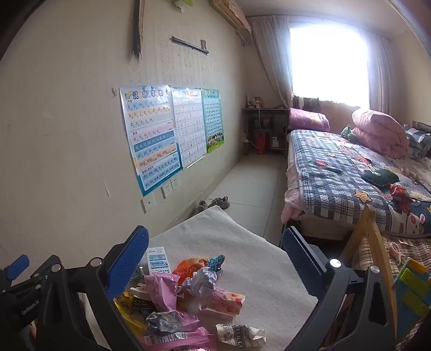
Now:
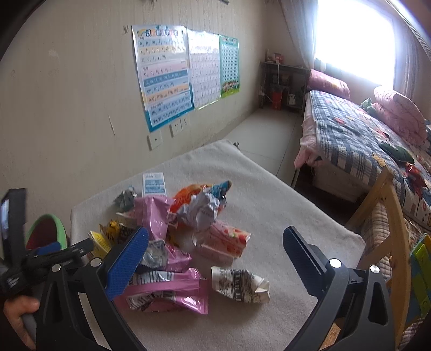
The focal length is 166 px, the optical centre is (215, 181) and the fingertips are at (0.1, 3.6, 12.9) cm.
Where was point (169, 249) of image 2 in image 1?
[180, 315]
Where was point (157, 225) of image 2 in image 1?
[168, 298]
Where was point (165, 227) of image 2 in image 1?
[174, 299]
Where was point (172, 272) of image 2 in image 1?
[186, 332]
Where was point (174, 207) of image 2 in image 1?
[179, 279]
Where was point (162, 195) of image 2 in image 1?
[166, 270]
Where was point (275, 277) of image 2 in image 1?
[270, 325]
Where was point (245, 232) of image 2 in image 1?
[240, 296]
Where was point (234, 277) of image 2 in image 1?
[235, 330]
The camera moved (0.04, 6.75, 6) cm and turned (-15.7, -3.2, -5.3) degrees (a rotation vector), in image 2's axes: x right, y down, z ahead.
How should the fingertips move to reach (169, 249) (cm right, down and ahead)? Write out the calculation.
Same point in image 1: (180, 315)
Lens distortion: too large to triangulate
Depth by eye ≈ 22.5 cm
Right of the camera ≈ -6.9 cm
Down from the camera ≈ 10.0 cm
From the fingertips = (right, down, depth) − fingertips = (-6.9, 10.0, 22.5) − (0.1, 3.6, 12.9) = (-7.0, 6.4, 9.6) cm
Between the fingers? no
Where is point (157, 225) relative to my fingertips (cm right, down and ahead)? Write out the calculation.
Same point in image 1: (168, 298)
Lens distortion: too large to triangulate
Depth by eye ≈ 23.3 cm
Right of the camera ≈ -8.7 cm
Down from the camera ≈ 6.6 cm
From the fingertips = (right, down, depth) − fingertips = (-8.7, 6.6, 23.3) − (0.1, 3.6, 12.9) = (-8.8, 3.0, 10.4) cm
Between the fingers? no
